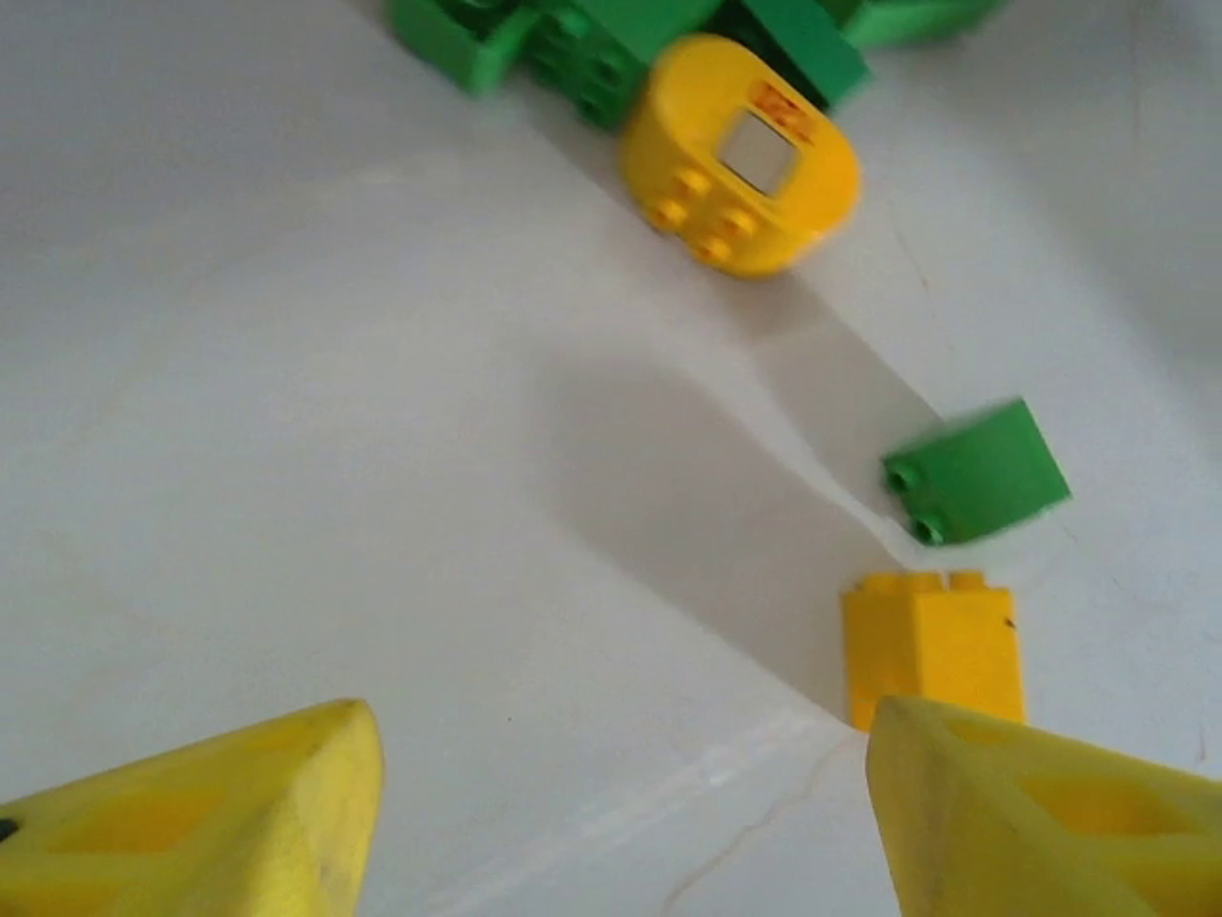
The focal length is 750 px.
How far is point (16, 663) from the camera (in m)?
0.154
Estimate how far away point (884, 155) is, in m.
0.247
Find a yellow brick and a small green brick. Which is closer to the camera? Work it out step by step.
Yellow brick: pixel (934, 648), depth: about 18.6 cm
Small green brick: pixel (974, 476), depth: about 20.8 cm
Compare the depths: 18.6 < 20.8
Closer: yellow brick
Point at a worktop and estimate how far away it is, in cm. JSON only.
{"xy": [289, 383], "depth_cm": 18.0}
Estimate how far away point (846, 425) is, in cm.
22.5
